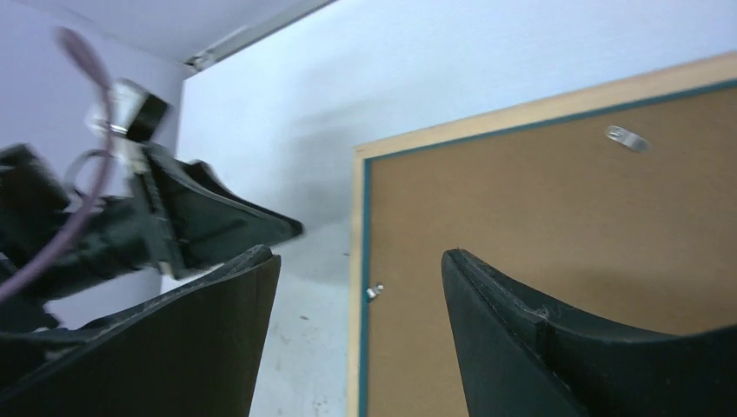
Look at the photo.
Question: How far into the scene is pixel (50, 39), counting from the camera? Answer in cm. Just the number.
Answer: 57.1

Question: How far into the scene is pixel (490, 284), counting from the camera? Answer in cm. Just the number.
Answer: 10.0

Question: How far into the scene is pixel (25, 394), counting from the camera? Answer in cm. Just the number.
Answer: 4.4

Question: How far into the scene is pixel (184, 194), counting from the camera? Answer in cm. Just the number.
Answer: 27.7

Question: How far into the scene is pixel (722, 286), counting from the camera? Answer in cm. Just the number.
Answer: 18.9

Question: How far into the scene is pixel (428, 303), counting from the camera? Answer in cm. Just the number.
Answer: 29.5

